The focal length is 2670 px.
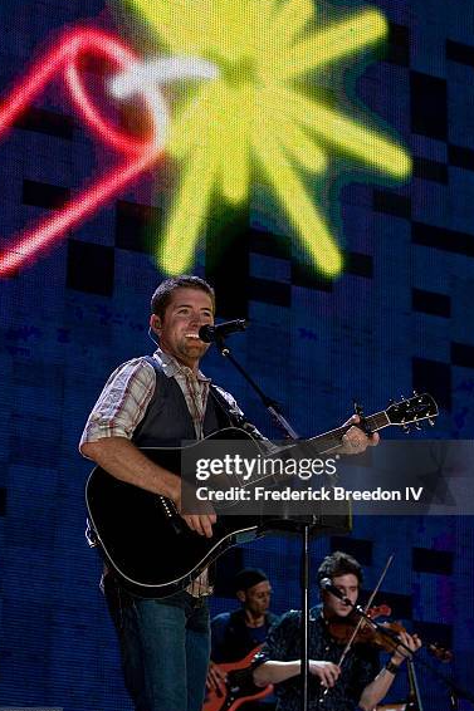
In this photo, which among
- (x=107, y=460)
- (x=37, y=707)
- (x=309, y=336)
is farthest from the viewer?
(x=309, y=336)

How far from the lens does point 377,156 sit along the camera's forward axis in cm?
1520

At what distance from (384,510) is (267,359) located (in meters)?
1.17

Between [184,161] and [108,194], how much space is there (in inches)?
26.6

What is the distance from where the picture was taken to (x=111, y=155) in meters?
13.4

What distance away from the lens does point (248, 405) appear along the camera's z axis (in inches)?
538

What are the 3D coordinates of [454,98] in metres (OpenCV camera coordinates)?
(1.31, -1.55, 16.04)

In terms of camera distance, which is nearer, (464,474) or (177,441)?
(177,441)

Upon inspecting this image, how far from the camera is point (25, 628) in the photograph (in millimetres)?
12028

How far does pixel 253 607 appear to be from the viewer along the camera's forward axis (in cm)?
1233

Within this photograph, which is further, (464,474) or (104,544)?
(464,474)

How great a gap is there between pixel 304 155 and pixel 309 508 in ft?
26.3

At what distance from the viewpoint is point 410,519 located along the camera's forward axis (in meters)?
14.4

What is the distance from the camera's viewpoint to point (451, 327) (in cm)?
1528

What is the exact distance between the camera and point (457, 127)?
15948mm

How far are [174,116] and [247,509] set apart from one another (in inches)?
280

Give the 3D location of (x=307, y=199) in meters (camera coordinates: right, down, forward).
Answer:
(0.39, -0.86, 14.59)

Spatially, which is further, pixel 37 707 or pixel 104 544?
pixel 37 707

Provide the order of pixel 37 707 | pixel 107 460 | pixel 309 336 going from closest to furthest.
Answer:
pixel 107 460 < pixel 37 707 < pixel 309 336

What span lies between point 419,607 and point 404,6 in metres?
3.88

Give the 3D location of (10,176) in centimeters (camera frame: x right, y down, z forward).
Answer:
(-109, -86, 1280)

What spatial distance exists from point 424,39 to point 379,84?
698mm

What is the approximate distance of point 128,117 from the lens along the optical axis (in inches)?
534
